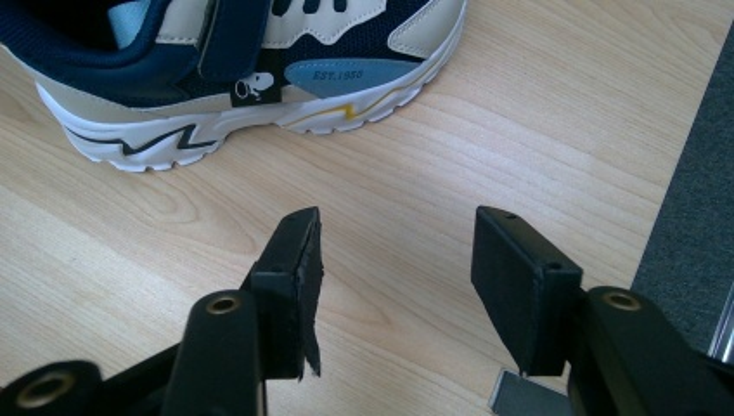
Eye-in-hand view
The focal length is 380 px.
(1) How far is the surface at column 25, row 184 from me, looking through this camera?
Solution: 21.1 cm
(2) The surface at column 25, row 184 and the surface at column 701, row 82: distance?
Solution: 39.2 cm
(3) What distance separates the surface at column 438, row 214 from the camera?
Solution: 20.4 cm
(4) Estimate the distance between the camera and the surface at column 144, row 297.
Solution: 19.7 cm
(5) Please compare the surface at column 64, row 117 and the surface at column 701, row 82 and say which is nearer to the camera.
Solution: the surface at column 64, row 117
